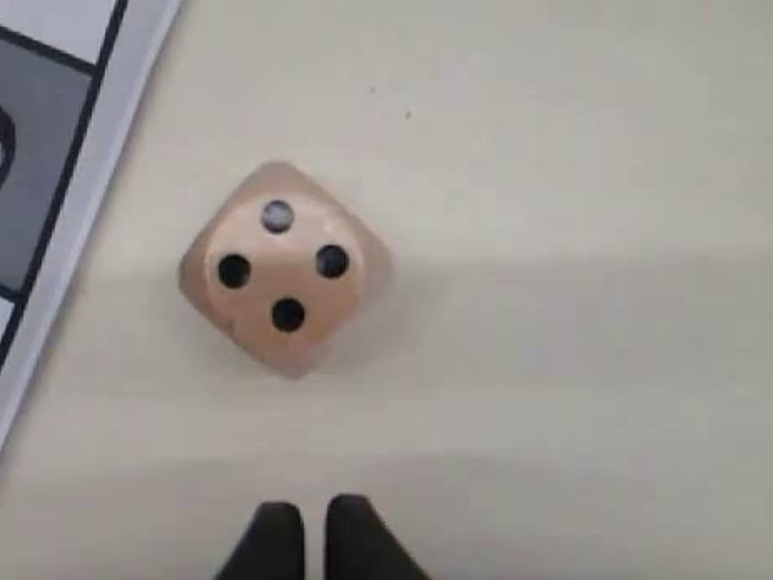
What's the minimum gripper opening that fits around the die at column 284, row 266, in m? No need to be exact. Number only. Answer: 0.03
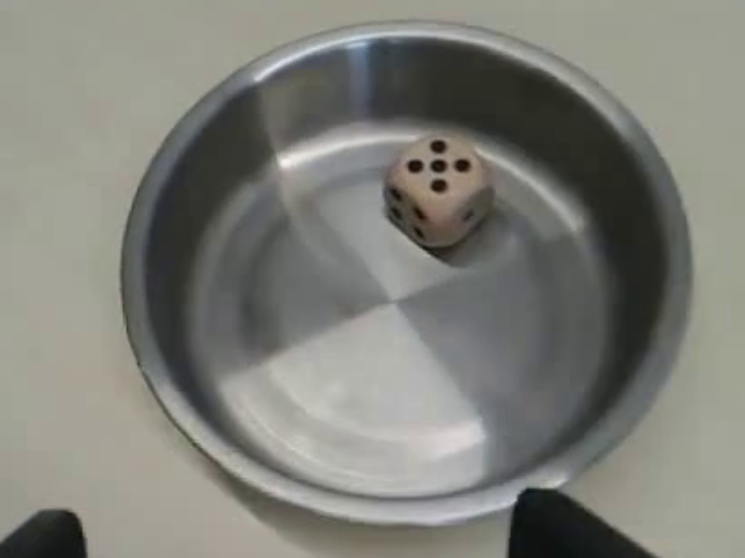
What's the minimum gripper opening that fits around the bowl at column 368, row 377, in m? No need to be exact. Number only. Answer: 0.18
